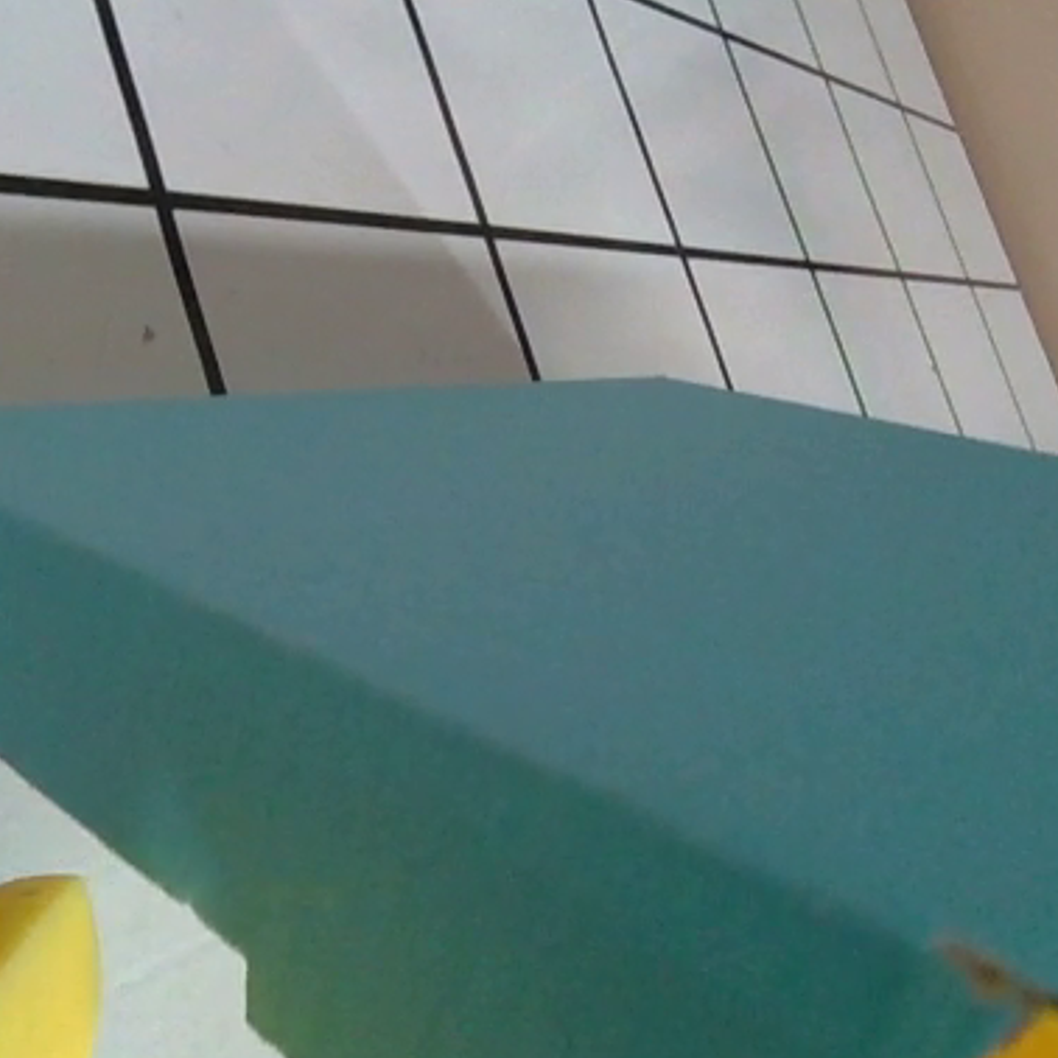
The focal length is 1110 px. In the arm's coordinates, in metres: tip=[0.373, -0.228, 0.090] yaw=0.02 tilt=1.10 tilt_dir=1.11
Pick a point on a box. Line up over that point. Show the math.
Box: at (608, 695)
Where the gripper would land: (394, 932)
Offset right in the image: about -0.002 m
Offset up in the image: about 0.015 m
Image right, in the arm's axes = (cos(yaw), sin(yaw)) = (cos(0.02), sin(0.02)) = (1.000, 0.020)
Image up, in the arm's axes = (-sin(yaw), cos(yaw)) = (-0.020, 1.000)
Move = offset right * image right + offset up * image up = -0.002 * (1.000, 0.020) + 0.015 * (-0.020, 1.000) = (-0.002, 0.015) m
Goal = tip + move = (0.373, -0.228) + (-0.002, 0.015) = (0.371, -0.213) m
Length of the move = sqrt((-0.002)^2 + 0.015^2) = 0.015 m
Lined up already (within 0.02 m)? 0.015 < 0.02, so yes
